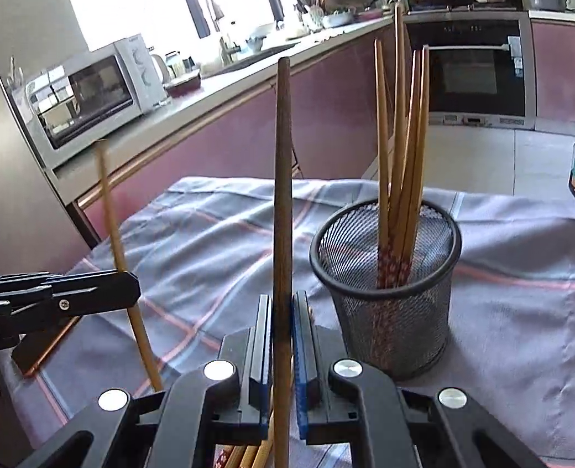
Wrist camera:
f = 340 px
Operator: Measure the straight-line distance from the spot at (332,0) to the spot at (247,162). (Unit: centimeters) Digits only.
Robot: 175
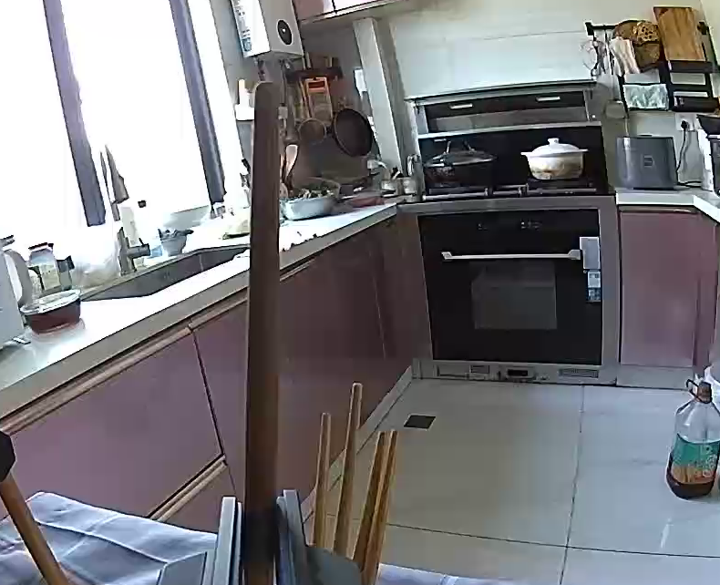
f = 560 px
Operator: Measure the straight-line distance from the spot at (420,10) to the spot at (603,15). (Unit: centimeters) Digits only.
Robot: 90
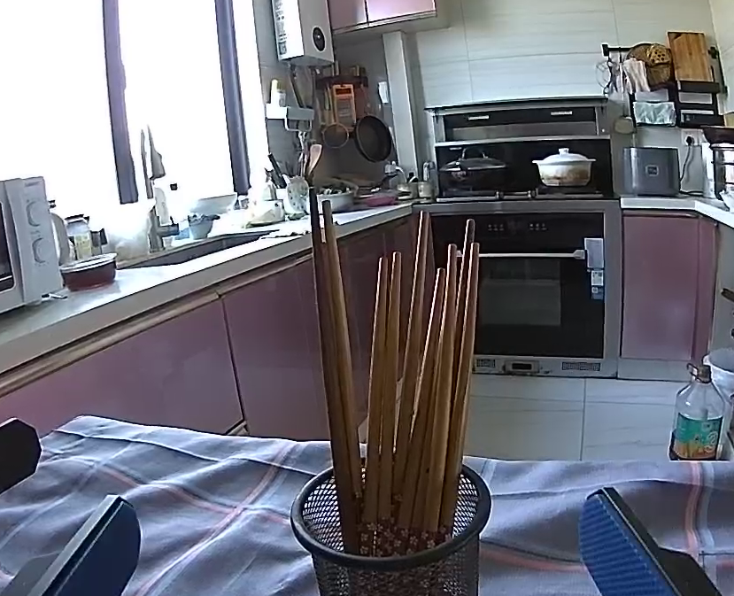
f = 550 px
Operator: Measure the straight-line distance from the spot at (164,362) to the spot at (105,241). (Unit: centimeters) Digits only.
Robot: 71
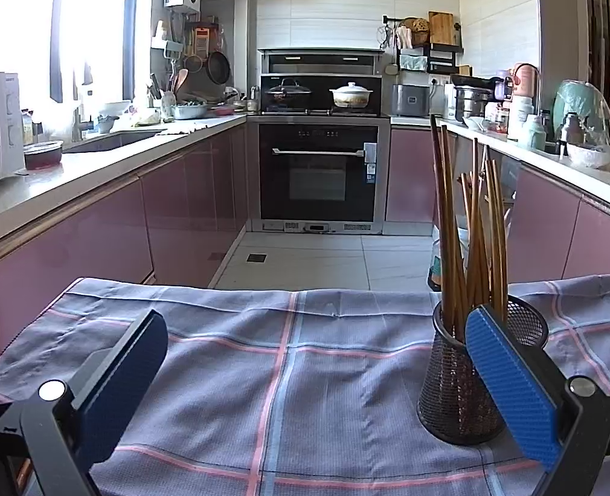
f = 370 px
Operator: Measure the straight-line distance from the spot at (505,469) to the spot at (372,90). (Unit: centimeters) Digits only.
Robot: 260
